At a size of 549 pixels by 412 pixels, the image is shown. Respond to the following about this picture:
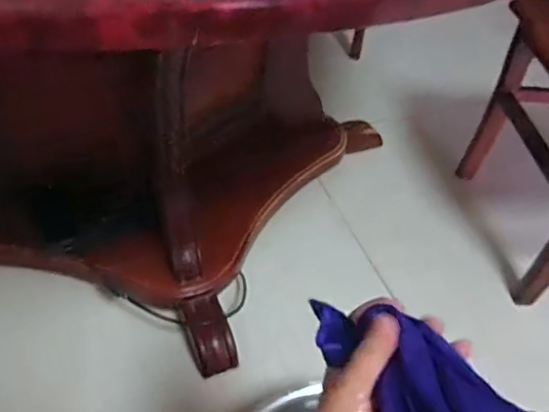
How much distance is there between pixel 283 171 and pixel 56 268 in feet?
1.520

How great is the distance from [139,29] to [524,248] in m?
0.990

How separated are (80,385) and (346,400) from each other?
715 mm

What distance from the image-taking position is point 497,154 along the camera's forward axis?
1.190 meters

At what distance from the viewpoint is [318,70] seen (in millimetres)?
1540

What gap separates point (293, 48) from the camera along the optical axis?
1.086 metres

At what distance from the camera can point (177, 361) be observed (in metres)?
0.994

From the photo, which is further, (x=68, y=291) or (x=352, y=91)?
(x=352, y=91)

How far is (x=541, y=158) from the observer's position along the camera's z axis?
1.031 m

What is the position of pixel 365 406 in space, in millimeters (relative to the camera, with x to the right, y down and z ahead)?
(59, 128, 368)

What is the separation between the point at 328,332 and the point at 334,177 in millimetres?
882

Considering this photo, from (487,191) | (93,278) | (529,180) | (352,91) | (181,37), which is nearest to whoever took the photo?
(181,37)

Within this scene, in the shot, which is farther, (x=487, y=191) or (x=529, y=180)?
(x=487, y=191)

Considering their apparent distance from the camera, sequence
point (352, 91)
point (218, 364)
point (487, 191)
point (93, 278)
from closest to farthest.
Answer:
point (218, 364)
point (93, 278)
point (487, 191)
point (352, 91)

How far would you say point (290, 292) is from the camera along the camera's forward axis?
113.1cm

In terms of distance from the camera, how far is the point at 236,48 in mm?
1005

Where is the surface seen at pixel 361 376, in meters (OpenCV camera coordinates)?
(0.056, 0.110, 0.370)

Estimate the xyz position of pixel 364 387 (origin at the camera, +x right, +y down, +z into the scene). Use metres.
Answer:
(0.058, 0.116, 0.368)

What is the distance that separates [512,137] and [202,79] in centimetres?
63.7

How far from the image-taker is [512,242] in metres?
1.107

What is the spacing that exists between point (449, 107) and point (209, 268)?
761 millimetres

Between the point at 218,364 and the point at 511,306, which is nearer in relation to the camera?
the point at 218,364

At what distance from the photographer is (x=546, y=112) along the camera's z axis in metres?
1.056
